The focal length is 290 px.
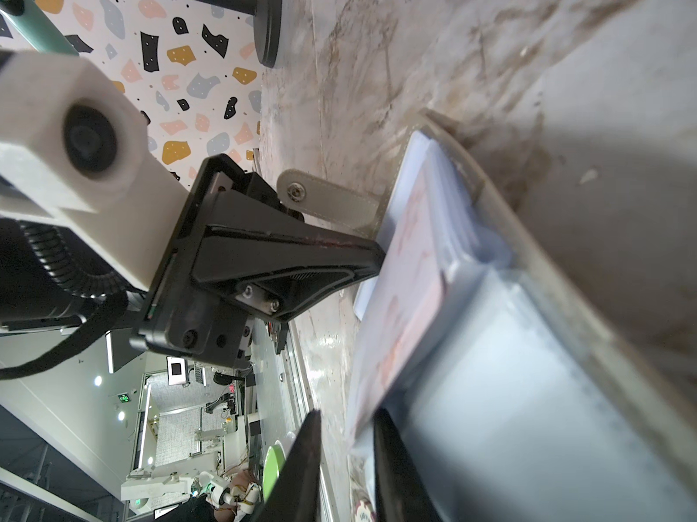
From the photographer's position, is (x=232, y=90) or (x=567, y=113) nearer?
(x=567, y=113)

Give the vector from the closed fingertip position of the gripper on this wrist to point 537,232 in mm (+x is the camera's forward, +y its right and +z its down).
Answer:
(-22, 47, -57)

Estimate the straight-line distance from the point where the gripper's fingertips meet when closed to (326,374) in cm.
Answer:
14.7

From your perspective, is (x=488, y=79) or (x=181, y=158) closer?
(x=488, y=79)

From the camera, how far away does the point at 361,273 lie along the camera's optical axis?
0.429 ft

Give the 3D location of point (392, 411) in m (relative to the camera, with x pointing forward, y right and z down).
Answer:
(0.086, 0.013, 0.041)

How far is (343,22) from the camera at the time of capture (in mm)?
176

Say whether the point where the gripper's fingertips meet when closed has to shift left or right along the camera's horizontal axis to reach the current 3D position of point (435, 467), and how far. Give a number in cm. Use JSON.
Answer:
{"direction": "right", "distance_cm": 2.2}

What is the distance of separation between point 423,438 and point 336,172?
0.519 ft

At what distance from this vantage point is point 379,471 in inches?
2.88

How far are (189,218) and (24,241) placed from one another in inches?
2.89

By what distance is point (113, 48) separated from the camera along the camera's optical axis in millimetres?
454

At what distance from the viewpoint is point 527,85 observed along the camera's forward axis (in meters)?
0.075

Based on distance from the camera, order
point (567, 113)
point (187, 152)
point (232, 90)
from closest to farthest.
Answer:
point (567, 113), point (232, 90), point (187, 152)

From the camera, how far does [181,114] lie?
54.0cm

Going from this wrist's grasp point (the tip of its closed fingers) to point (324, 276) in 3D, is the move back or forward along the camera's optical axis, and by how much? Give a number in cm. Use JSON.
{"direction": "forward", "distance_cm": 5.1}

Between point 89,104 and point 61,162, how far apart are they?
19 millimetres

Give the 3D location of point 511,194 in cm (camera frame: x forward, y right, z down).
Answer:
(8.0, 4.4, -1.7)

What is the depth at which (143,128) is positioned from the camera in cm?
10.4

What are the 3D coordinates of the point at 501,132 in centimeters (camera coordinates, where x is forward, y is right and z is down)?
(8.2, 4.3, -3.4)

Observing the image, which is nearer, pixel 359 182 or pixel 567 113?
pixel 567 113

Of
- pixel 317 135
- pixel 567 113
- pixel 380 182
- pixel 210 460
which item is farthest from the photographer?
pixel 210 460

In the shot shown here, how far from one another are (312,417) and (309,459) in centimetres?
1.6

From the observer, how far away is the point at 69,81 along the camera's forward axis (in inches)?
3.07

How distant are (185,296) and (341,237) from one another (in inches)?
2.78

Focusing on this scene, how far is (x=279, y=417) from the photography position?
0.434 m
